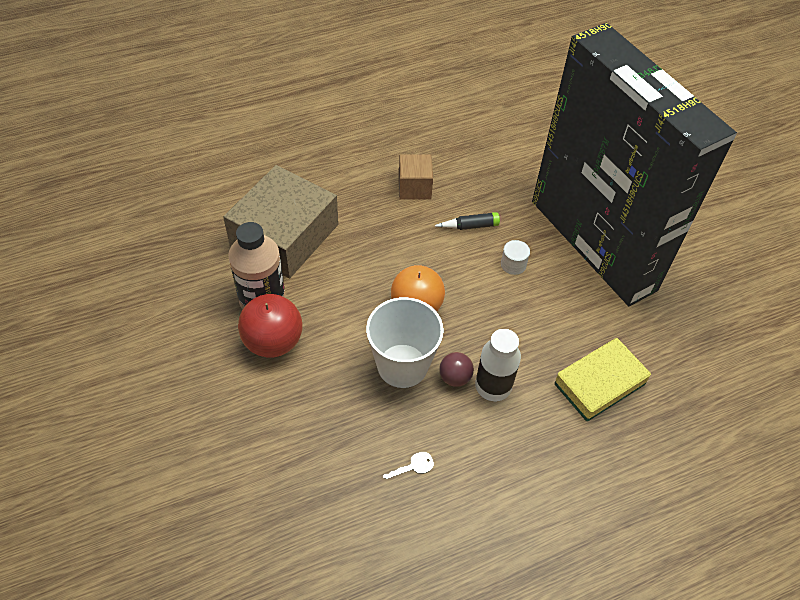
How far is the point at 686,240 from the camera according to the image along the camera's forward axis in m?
1.076

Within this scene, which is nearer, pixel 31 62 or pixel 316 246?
pixel 316 246

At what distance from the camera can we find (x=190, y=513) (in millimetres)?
841

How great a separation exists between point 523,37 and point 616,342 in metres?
0.608

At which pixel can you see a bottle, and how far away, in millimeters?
(255, 264), 910 millimeters

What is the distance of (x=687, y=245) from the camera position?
107.1cm

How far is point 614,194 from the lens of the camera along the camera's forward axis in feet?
3.077

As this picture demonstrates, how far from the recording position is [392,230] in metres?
1.071

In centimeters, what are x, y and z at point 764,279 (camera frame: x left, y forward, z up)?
(-47.3, 104.2, 2.7)

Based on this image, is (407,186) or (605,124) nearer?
(605,124)

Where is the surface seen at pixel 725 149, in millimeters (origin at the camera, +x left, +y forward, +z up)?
(-332, 818, 153)

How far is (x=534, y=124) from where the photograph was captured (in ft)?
3.930

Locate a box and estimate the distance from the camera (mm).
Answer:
(287,215), 1003 mm

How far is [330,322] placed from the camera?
3.227ft

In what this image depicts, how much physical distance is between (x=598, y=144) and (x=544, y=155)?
0.378ft

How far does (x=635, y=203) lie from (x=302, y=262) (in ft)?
1.359

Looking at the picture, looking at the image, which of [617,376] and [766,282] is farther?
[766,282]

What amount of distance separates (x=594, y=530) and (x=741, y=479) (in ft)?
0.591

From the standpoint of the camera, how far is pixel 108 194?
1.093 metres
